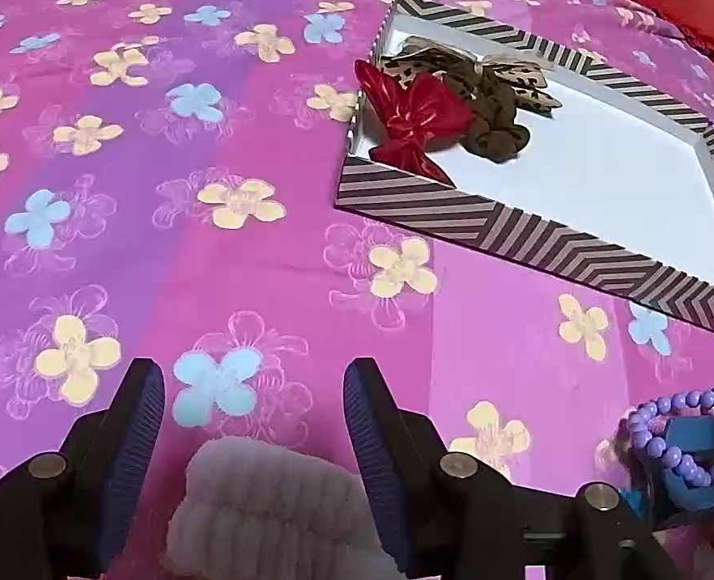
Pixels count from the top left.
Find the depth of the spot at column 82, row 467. Roughly 7.4 centimetres
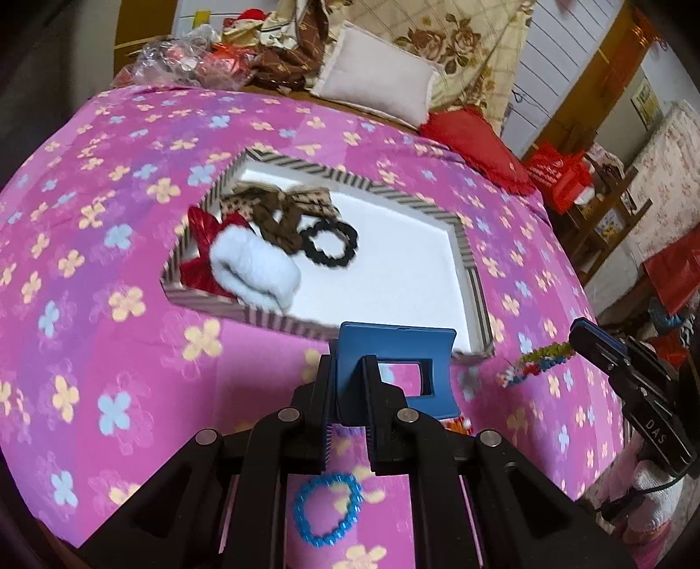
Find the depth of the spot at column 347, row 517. Roughly 16.1 centimetres
